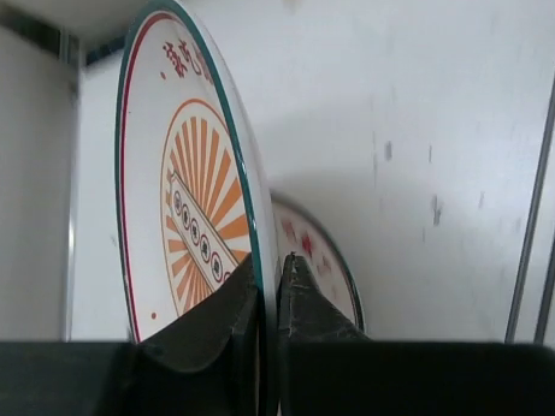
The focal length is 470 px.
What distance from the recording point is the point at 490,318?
0.240 m

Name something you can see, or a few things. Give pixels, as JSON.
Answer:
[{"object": "orange plate", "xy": [188, 184]}]

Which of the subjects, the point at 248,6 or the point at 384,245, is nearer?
the point at 384,245

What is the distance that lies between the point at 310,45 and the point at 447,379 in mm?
323

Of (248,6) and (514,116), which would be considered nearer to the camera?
(514,116)

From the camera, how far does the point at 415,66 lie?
0.283 meters

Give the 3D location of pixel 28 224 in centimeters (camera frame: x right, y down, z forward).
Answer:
(-26.3, 1.7, 50.6)

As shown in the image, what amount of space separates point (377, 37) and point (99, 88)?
0.940 ft

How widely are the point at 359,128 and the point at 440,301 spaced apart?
117 millimetres

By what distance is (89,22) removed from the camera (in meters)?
0.506

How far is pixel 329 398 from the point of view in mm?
31

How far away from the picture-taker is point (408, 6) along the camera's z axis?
29.1cm

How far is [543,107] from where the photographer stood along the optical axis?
0.787ft

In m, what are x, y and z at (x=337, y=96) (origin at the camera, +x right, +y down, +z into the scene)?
(0.040, -0.073, 0.310)

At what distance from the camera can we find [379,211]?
0.283 metres

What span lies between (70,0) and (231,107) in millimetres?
479

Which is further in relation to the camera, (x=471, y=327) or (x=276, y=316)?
(x=471, y=327)

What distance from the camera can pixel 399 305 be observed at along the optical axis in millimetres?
269
